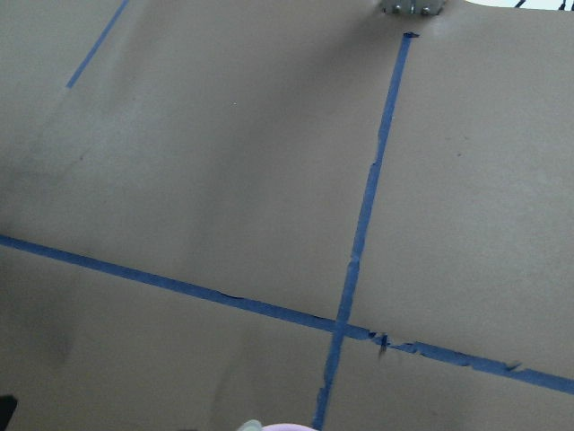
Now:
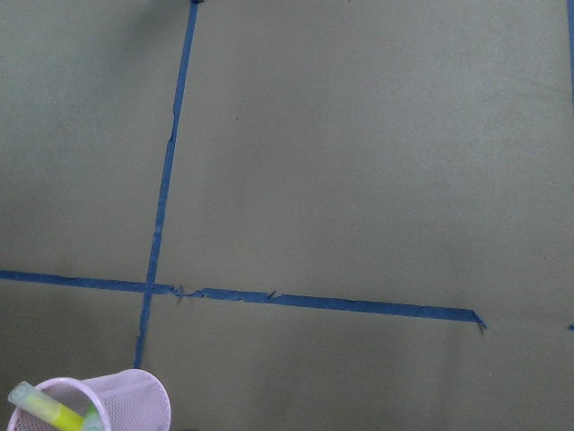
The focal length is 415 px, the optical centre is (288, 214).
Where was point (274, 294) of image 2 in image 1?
[517, 368]
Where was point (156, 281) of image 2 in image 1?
[350, 321]
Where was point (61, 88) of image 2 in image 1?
[244, 92]
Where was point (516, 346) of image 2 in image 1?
out of view
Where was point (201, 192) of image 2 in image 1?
[413, 226]
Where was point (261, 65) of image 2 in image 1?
[488, 105]
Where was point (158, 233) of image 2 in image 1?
[355, 264]
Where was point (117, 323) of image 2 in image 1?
[293, 365]
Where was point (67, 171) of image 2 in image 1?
[243, 176]
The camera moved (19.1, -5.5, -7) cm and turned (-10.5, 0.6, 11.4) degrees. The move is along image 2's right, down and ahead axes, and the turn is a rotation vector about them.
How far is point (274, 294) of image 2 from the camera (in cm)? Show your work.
Same point in image 1: (517, 368)
Lens distortion: small
With the camera's turn undone = (517, 368) rotated by (10.5, -0.6, -11.4) degrees = (520, 241)
Parallax in x = 520 - 274 = 246 px
Pixels from centre = 520 - 288 = 232 px
Depth = (focal length * move right - pixels from centre * move ahead) / parallax = (415 * 19.1 - 232 * (-7)) / 246 = (7926.5 - (-1624)) / 246 = 9550.5 / 246 = 38.8 cm
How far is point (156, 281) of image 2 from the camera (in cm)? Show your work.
Same point in image 1: (350, 321)
Lens distortion: small
With the camera's turn undone = (350, 321) rotated by (10.5, -0.6, -11.4) degrees = (356, 230)
Parallax in x = 356 - 156 = 200 px
Pixels from centre = 356 - 288 = 68 px
Depth = (focal length * move right - pixels from centre * move ahead) / parallax = (415 * 19.1 - 68 * (-7)) / 200 = (7926.5 - (-476)) / 200 = 8402.5 / 200 = 42.0 cm
